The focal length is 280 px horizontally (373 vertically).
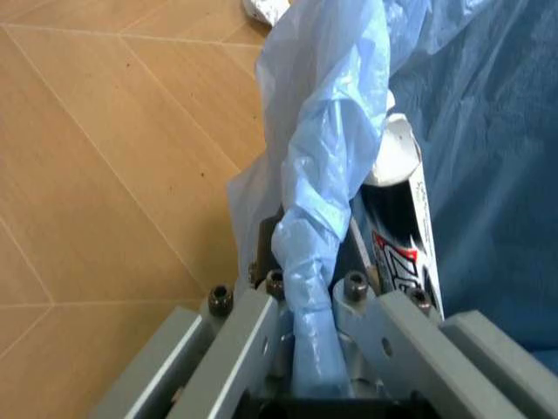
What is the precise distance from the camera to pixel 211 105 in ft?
1.684

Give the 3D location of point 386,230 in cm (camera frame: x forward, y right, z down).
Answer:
(15.5, 6.1, 0.8)

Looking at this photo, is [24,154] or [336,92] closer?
[336,92]

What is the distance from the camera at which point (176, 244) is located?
411 millimetres

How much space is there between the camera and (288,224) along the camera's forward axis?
10.3cm

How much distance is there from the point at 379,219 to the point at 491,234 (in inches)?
4.19

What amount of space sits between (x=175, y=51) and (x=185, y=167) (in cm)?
20.7

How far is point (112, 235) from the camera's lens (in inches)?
15.92

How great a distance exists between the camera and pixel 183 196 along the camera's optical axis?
1.444 ft

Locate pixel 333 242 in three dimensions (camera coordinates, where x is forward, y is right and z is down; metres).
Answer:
(0.104, 0.021, 0.009)

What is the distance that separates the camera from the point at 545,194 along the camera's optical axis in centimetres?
17.5

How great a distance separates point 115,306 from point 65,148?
222 mm

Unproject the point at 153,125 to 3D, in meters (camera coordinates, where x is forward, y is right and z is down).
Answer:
(0.481, -0.214, -0.111)

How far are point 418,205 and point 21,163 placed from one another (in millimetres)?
545

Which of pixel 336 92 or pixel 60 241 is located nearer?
pixel 336 92

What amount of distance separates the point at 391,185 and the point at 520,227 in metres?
0.116

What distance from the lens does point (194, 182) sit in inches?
17.80

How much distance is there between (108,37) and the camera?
539mm

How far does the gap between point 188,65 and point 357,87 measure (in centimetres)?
51.3

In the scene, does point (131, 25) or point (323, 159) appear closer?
point (323, 159)

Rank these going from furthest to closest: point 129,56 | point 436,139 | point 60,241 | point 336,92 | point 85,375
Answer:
point 129,56 > point 60,241 > point 85,375 > point 436,139 > point 336,92

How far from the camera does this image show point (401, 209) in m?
0.146

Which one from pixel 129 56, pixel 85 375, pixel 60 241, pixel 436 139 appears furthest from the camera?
pixel 129 56
